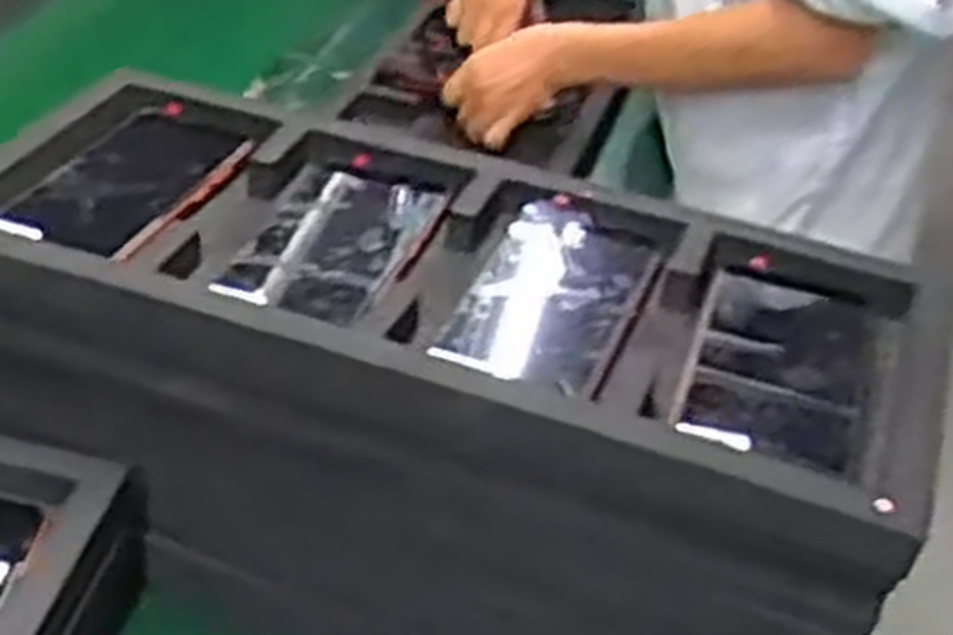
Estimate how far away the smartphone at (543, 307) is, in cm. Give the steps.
Edges: (582, 206), (484, 374)
True size across the view ≈ 9.4 cm
Apparent size = √((582 − 484)² + (374 − 206)²) = 194 px
Focal length ≈ 1390 px
Distance = focal length × true size / apparent size = 1390 × 9.4 / 194 = 67.4 cm
